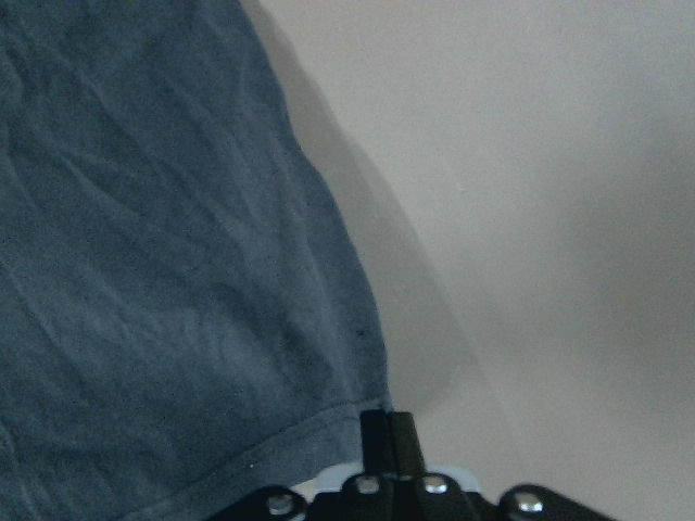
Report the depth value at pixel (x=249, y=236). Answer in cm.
Roughly 19.1cm
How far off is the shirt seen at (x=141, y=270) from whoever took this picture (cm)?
Roughly 19.3cm
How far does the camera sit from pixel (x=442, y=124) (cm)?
Roughly 20.5cm
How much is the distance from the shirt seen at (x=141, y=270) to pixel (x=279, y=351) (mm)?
Roughly 62mm
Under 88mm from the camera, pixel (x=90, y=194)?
No
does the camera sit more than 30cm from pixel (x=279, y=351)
No
